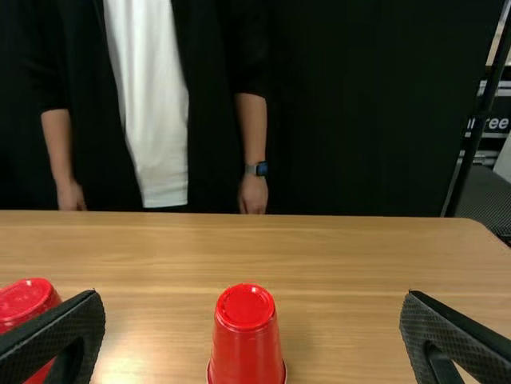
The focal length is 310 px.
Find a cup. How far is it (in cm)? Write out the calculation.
Pixel: (245, 352)
Endpoints: (213, 334), (278, 334)
Span in the image = 278 - 213 = 65 px
True span ≈ 6.8 cm
Distance = focal length * true span / span in the image = 310 * 6.8 / 65 = 32.4 cm
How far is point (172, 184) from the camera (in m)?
0.714
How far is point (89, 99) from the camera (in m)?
0.637
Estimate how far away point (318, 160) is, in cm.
90.6
